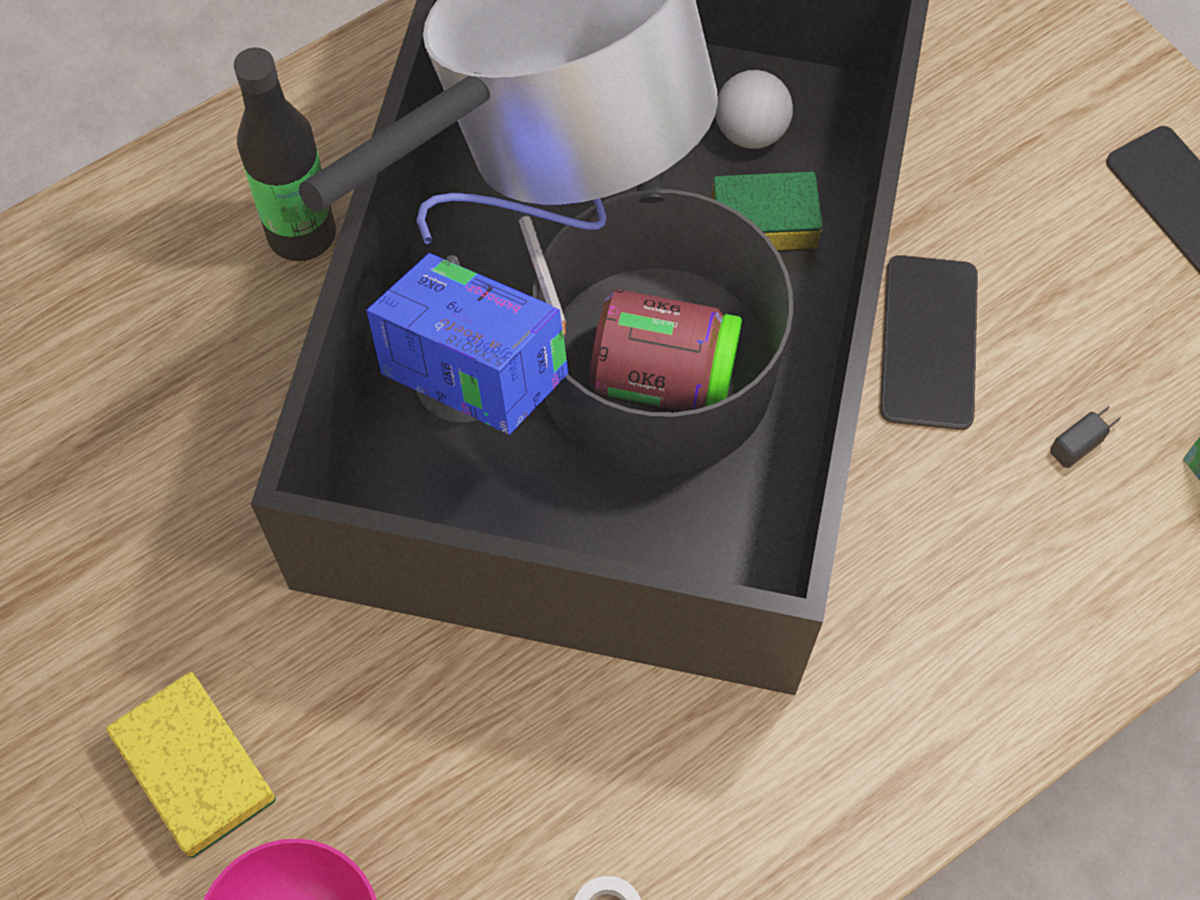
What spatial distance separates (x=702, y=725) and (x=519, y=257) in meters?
0.433

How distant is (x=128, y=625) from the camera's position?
132.6 cm

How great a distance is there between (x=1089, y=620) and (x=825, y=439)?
24.7cm

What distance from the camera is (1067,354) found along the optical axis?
4.697 ft

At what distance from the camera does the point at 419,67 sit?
1366 mm

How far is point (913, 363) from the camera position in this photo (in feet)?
4.651

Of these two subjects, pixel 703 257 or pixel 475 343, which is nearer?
pixel 475 343

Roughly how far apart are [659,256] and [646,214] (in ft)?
0.209

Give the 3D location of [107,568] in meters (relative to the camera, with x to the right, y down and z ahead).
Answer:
(-0.386, 0.093, 1.346)

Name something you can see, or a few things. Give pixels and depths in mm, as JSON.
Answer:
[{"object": "ball", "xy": [754, 109], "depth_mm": 1457}, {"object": "jar", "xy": [663, 351], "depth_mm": 1331}]

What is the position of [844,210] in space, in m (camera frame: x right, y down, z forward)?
(0.212, -0.207, 1.486)

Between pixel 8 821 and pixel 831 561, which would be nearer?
pixel 831 561

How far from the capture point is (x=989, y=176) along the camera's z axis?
4.939 ft

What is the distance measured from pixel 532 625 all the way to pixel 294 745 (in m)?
0.200

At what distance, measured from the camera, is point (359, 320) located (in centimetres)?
133.4

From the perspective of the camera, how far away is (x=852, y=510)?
1371 millimetres

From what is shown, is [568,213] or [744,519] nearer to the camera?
[744,519]

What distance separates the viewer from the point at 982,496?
137.7 centimetres
